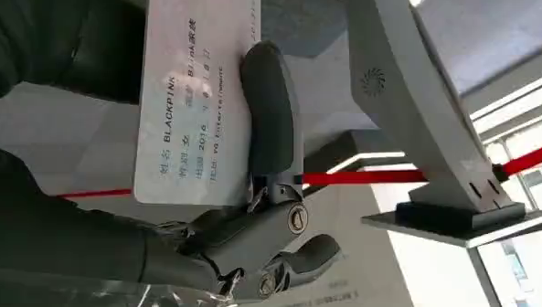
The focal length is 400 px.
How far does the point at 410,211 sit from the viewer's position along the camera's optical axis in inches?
44.55

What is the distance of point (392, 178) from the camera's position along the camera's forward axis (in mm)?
1077

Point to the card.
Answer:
[187, 79]

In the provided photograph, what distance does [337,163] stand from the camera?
3433 mm

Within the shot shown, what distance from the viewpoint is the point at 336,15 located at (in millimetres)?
1744

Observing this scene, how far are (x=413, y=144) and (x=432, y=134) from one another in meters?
0.067

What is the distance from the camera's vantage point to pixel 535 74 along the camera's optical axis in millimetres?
2997

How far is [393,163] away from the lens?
344.8cm

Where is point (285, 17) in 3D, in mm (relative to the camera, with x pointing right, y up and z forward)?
(61, 571, 1650)

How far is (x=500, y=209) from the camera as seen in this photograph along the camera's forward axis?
104.5 centimetres

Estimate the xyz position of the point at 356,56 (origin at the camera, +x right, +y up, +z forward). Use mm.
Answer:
(286, 325, 1312)

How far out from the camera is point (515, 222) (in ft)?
3.442
